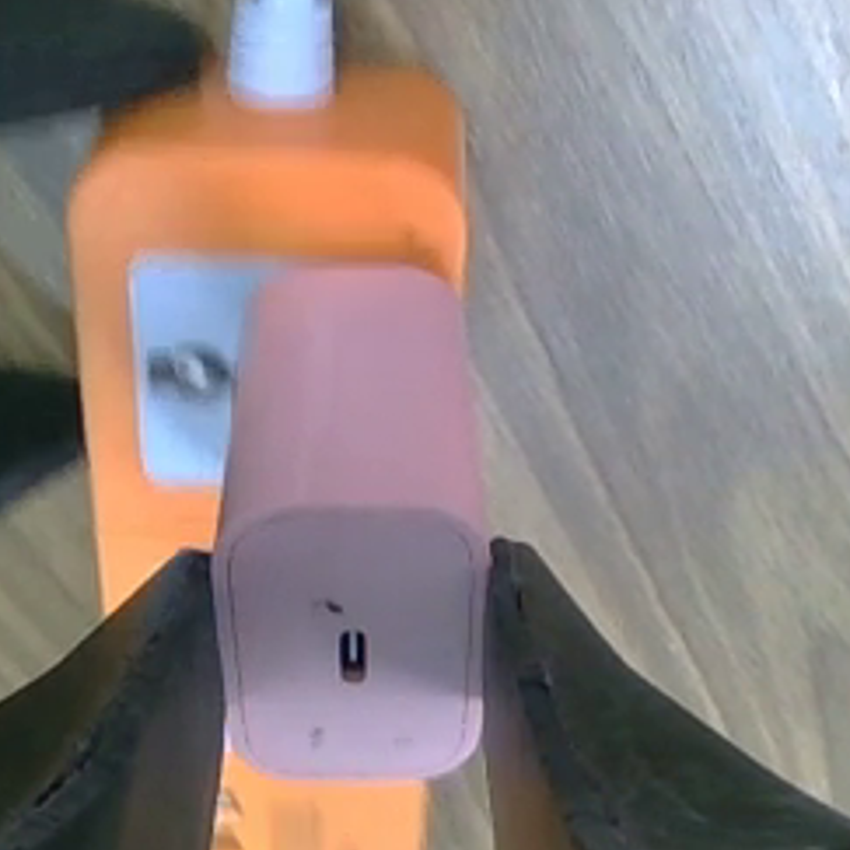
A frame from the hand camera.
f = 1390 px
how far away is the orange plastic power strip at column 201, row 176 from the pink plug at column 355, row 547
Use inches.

2.2 inches

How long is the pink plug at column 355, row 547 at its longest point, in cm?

5.7 centimetres

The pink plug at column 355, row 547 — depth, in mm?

135 millimetres

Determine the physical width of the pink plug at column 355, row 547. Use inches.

1.0 inches

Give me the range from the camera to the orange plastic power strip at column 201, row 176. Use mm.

166 millimetres

